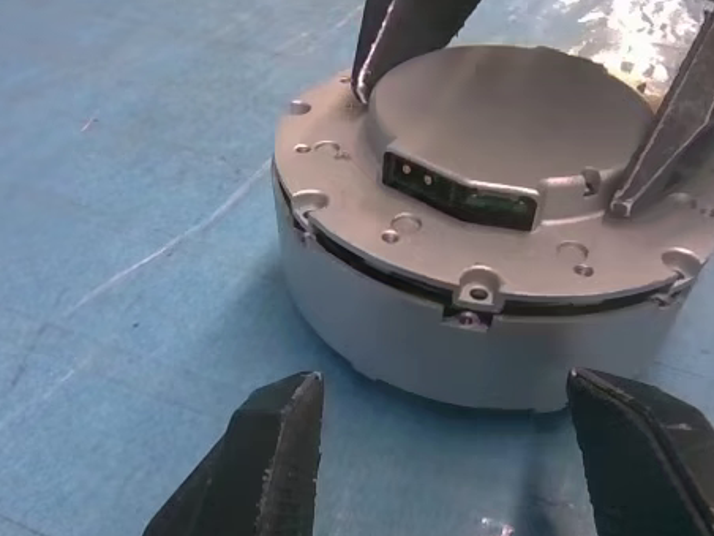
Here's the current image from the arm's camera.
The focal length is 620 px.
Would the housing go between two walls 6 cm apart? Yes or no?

No

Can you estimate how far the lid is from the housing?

Around 5 cm

